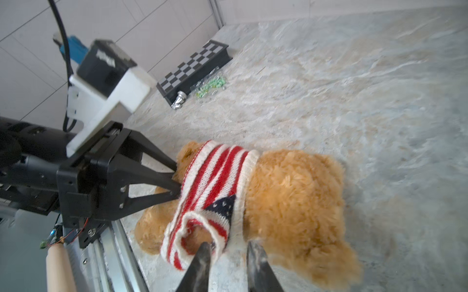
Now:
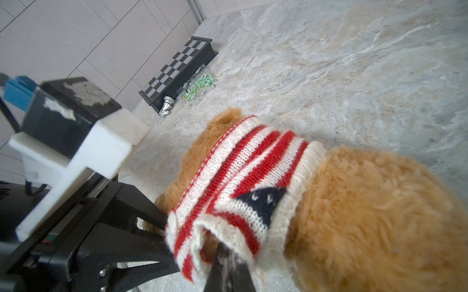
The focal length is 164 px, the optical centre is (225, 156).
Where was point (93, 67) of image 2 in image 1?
hidden
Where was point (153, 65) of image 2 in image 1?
[171, 61]
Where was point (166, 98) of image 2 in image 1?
[179, 92]
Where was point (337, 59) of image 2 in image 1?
[337, 80]
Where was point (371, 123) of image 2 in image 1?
[356, 139]
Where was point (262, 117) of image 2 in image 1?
[263, 121]
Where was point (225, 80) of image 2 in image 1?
[235, 84]
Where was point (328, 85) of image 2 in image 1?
[325, 101]
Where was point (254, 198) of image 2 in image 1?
moved
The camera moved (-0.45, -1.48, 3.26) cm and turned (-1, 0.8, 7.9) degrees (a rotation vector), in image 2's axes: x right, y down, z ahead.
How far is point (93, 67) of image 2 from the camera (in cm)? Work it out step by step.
Match in image 1: hidden, so can't triangulate
Depth ≈ 53.1 cm
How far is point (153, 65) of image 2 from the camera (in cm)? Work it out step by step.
Match in image 1: (171, 61)
Lens distortion: small, but non-square pixels can throw off triangulation
Depth ≈ 65.0 cm
